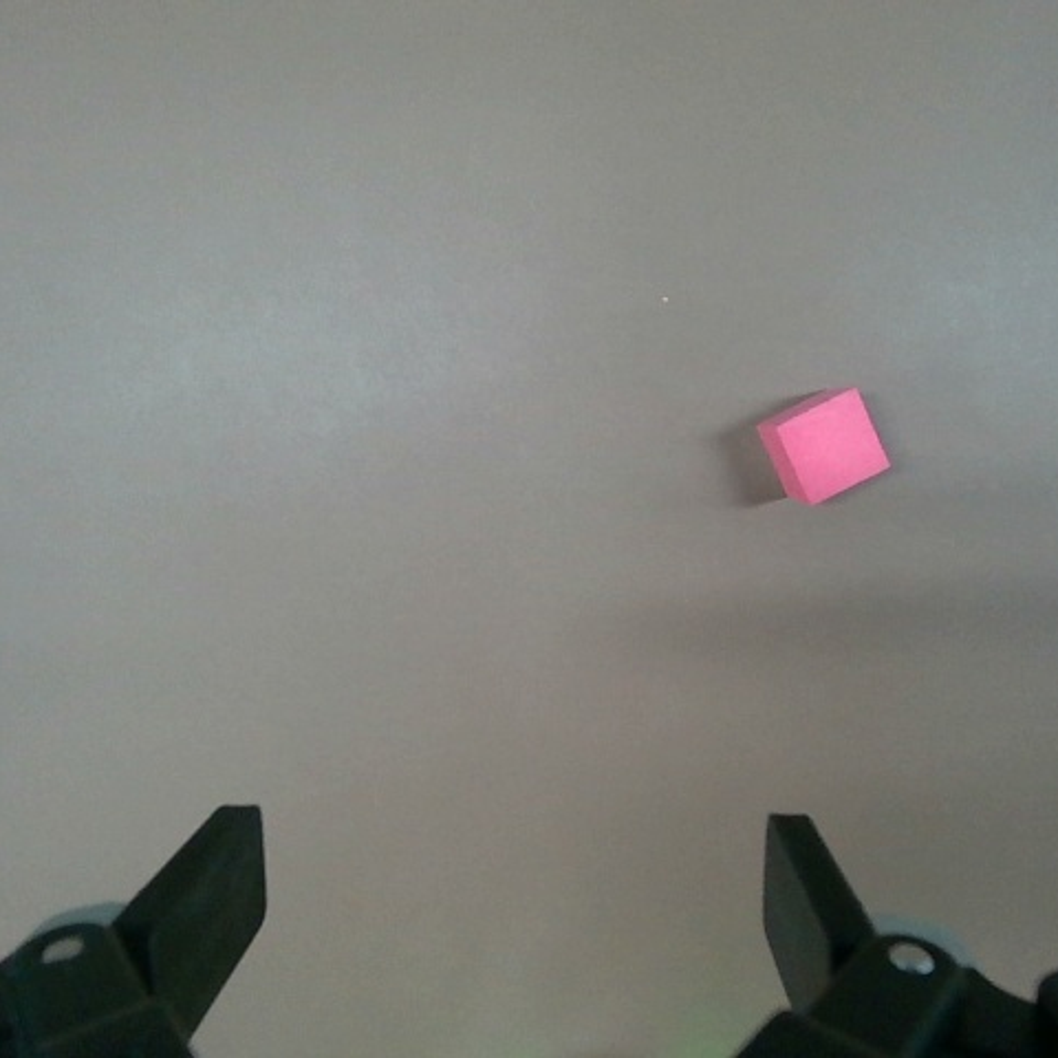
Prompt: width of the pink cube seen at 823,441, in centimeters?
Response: Approximately 6.9 cm

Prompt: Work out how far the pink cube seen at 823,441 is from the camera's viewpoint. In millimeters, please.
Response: Approximately 569 mm

